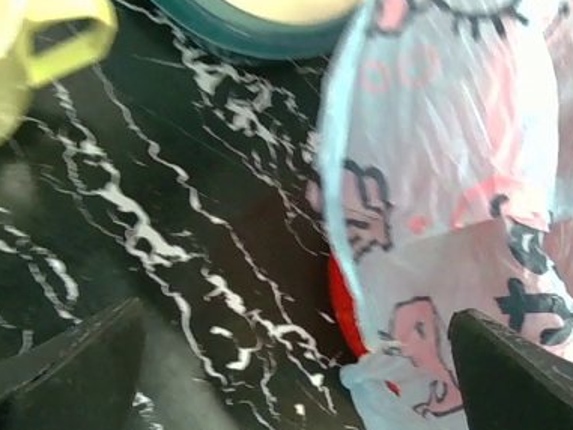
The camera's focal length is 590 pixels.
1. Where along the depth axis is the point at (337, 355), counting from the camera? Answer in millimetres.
370 mm
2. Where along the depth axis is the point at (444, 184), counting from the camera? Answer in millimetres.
170 mm
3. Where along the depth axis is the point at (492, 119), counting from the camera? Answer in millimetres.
161 mm
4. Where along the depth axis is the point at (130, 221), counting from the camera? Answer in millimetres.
348 mm
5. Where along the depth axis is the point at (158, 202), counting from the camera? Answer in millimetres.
356 mm
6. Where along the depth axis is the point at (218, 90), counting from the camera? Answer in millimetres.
386 mm
